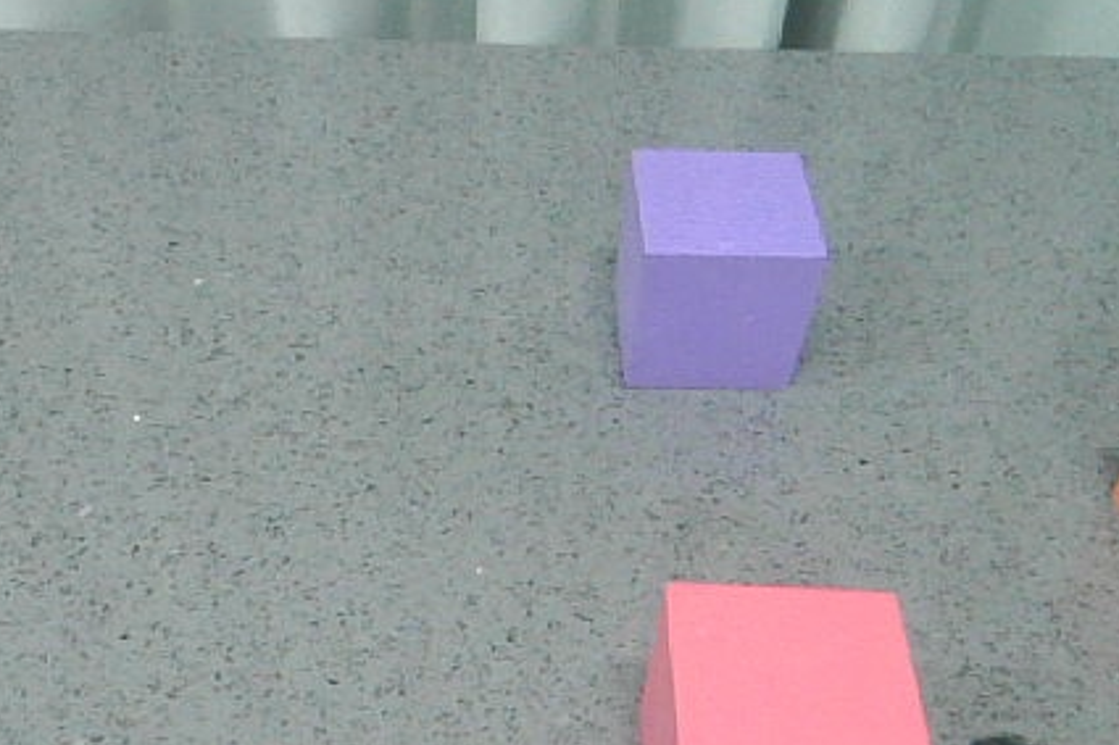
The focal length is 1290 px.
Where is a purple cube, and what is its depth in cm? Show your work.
Pixel: (725, 251)
Edges: (719, 385), (725, 153)
Size in the image = sqrt((725 - 719)^2 + (385 - 153)^2) = 232 px
Physical size: about 8.1 cm
Depth = focal length * physical size / size in the image = 1290 * 8.1 / 232 = 45.0 cm
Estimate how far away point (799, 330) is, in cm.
44.8
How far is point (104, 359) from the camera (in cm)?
46.5
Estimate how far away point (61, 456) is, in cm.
43.4
